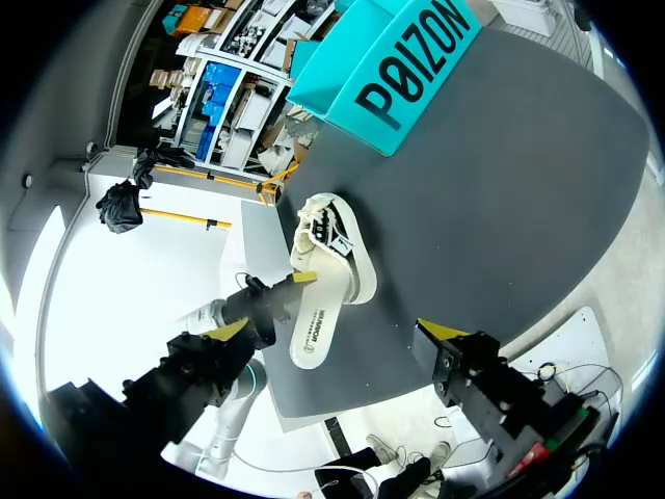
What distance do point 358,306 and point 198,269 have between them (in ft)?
5.60

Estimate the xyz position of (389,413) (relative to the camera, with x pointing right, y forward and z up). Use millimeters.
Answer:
(356, 1077, -1075)

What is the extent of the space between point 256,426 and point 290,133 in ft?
7.58

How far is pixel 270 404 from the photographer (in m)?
1.22

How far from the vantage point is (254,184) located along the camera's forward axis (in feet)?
7.67

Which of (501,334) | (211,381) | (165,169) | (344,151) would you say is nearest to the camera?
(211,381)

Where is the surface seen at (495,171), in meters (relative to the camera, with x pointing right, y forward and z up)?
(0.216, 0.221, 0.102)

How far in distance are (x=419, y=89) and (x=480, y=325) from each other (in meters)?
0.38

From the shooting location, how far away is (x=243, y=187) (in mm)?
2279

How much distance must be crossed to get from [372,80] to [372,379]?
0.50 metres

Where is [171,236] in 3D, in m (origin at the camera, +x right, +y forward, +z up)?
(-1.468, 1.575, 0.097)

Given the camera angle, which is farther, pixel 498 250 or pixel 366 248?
pixel 366 248

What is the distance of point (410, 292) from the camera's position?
0.31 m

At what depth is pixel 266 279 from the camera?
0.53 metres

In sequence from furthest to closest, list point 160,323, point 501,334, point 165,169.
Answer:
point 165,169 > point 160,323 > point 501,334

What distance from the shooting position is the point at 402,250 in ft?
1.10

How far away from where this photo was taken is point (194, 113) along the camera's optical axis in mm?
1854

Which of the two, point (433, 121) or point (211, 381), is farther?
point (433, 121)

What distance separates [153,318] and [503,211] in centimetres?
190.6

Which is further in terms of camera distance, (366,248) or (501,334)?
(366,248)

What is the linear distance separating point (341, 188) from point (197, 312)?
0.41m

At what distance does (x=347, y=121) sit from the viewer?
294 mm

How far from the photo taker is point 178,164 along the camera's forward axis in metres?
1.60
